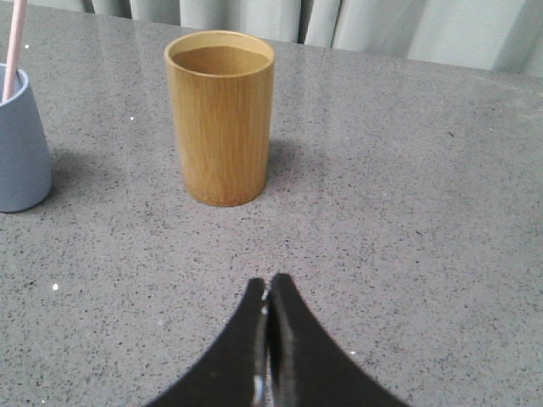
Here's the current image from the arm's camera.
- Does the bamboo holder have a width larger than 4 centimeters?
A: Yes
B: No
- A
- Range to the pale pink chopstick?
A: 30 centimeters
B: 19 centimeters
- A
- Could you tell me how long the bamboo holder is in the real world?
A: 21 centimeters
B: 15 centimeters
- B
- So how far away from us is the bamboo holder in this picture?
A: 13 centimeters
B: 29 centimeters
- B
